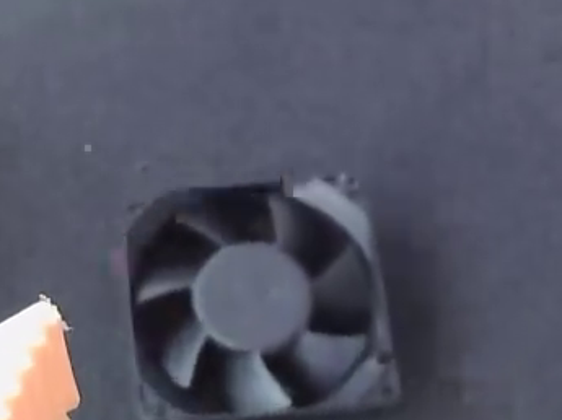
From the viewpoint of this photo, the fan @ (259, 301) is 317 millimeters away.
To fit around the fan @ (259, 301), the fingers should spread 91 millimeters.
